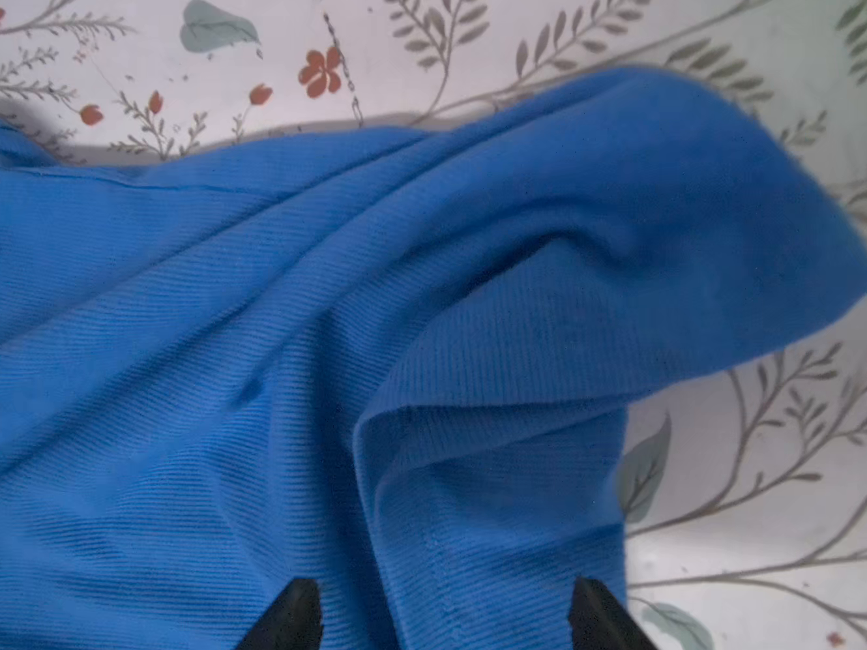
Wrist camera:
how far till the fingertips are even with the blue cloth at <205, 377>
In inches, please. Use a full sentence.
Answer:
Moving straight along its axis, the tool tip reaches the level of the blue cloth at <205, 377> after 2.2 in.
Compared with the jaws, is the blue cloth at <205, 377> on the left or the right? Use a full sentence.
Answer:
To grasp the blue cloth at <205, 377>, the jaws have to slide left.
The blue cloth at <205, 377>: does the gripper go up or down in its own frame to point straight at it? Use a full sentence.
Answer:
In the end effector's frame, pointing straight at the blue cloth at <205, 377> requires the gripper to move up.
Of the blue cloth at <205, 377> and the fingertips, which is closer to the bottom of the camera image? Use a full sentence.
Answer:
The fingertips are nearer the bottom of the camera image than the blue cloth at <205, 377>.
